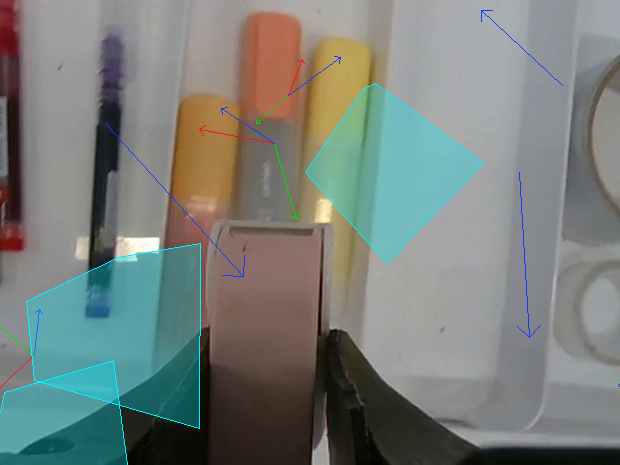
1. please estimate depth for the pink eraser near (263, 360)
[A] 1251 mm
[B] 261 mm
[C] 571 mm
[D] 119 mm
[D]
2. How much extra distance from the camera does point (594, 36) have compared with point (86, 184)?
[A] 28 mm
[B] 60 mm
[B]
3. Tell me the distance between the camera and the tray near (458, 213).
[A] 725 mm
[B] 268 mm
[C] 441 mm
[B]
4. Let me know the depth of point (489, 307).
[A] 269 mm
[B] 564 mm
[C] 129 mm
[A]
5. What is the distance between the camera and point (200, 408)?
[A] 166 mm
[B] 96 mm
[B]
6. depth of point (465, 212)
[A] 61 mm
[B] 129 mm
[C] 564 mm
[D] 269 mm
[D]
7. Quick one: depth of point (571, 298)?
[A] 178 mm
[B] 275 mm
[B]
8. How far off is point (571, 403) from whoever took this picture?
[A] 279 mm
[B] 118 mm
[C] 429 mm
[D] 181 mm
[A]
